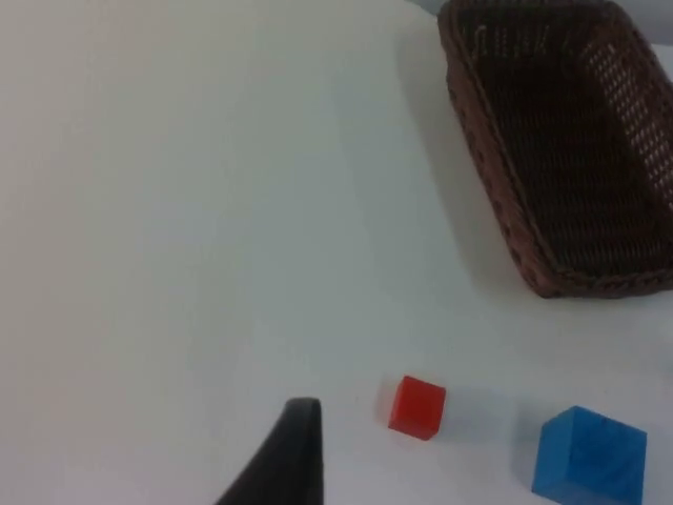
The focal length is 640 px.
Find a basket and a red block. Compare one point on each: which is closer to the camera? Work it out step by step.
Basket: at (568, 146), depth: about 57.6 cm
Red block: at (416, 406), depth: about 41.5 cm
Depths: 41.5 < 57.6
Answer: red block
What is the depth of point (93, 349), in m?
0.427
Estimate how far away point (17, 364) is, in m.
0.415
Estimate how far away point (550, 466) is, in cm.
41.2
